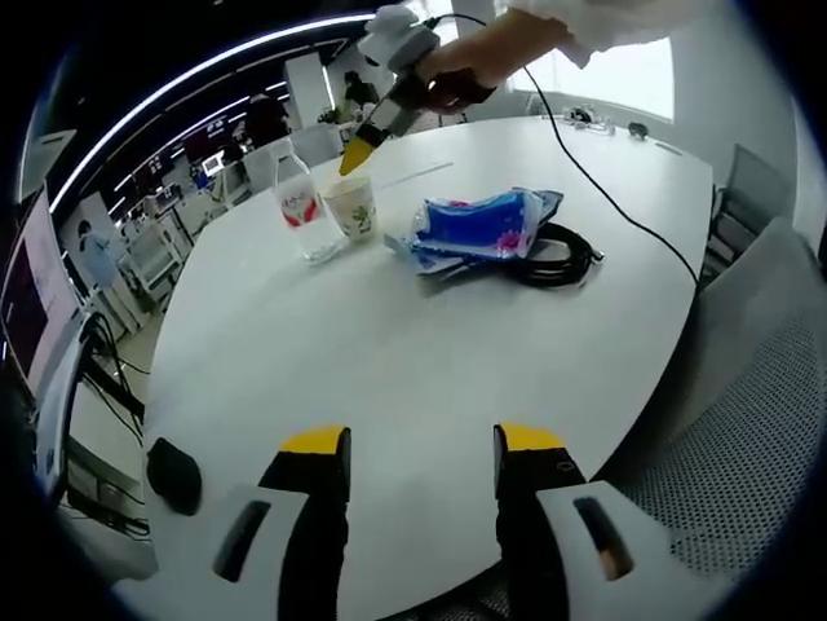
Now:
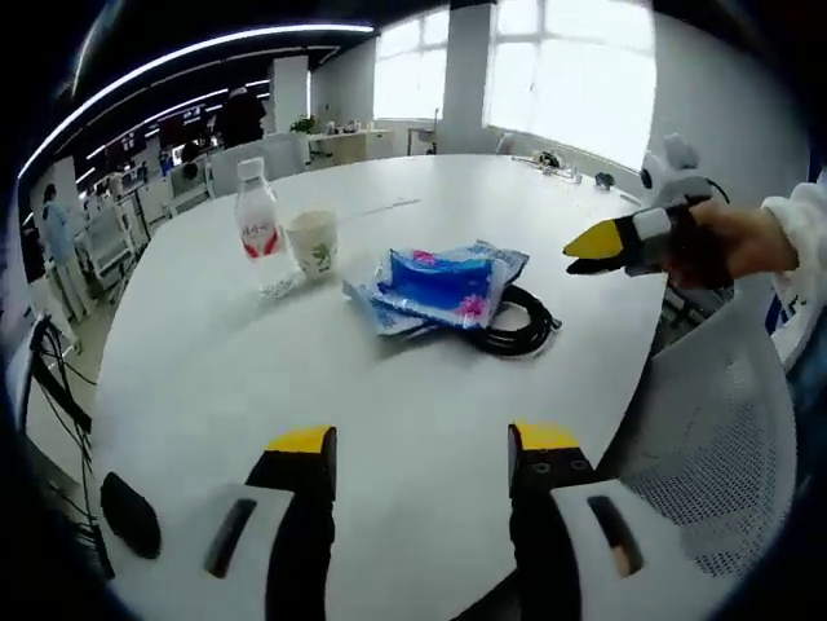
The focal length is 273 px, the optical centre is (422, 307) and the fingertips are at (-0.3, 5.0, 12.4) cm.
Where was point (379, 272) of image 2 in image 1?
[417, 221]
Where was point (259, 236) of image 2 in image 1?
[298, 205]
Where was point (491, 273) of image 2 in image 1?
[524, 206]
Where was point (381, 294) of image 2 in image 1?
[420, 241]
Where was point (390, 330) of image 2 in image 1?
[430, 270]
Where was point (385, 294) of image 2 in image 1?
[424, 240]
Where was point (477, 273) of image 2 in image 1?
[510, 208]
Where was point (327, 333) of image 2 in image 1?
[370, 284]
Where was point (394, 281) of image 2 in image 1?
[431, 228]
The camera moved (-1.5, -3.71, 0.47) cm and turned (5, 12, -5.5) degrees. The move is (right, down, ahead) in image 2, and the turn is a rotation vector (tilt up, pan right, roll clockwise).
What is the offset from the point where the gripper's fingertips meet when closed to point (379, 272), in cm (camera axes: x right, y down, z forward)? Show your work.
Match in image 1: (417, 221)
Lens distortion: small
Without the rotation = (417, 221) rotated by (-5, -12, 5.5) degrees = (367, 242)
Disparity in y = 242 - 272 = -30 px
Pixels from centre = 242 - 307 = -65 px
Depth = (focal length × move down - pixels from centre × move ahead) / disparity = (273 × (-3.71) - (-65) × 0.47) / (-30) = (-1012.83 - (-30.55)) / (-30) = -982.28 / (-30) = 32.7 cm
Right of the camera = (x - centre x) × depth / focal length = (379 - 422) × 32.7 / 273 = -5.2 cm
Down from the camera = (y - centre y) × depth / focal length = (272 - 307) × 32.7 / 273 = -4.2 cm
Offset = (right, down, depth) - fingertips = (-5.2, -4.2, 32.7) - (-0.3, 5.0, 12.4) = (-4.9, -9.2, 20.3) cm
Between the fingers? no
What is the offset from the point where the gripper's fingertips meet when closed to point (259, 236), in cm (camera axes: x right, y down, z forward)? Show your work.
Match in image 1: (298, 205)
Lens distortion: too large to triangulate
Depth ≈ 26.2 cm
Right of the camera ≈ -18.5 cm
Down from the camera ≈ -8.1 cm
Offset = (right, down, depth) - fingertips = (-18.5, -8.1, 26.2) - (-0.3, 5.0, 12.4) = (-18.2, -13.1, 13.8) cm
Between the fingers? no
